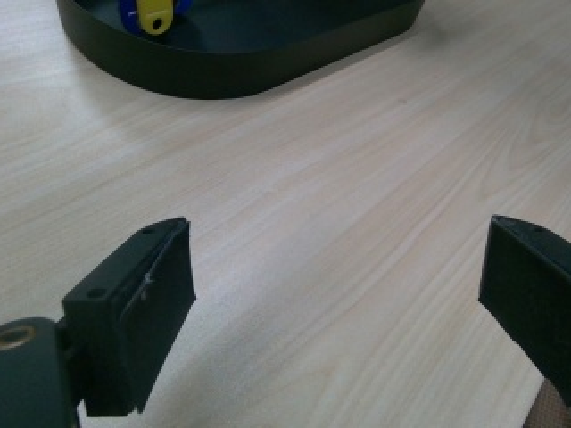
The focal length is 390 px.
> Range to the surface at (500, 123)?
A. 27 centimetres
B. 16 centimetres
A
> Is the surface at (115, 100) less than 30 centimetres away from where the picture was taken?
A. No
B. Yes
B
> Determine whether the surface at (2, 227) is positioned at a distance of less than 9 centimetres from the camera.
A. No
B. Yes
A
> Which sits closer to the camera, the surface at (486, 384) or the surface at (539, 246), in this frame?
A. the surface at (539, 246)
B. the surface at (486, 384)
A
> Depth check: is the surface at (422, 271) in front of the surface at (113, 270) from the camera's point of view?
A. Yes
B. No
B
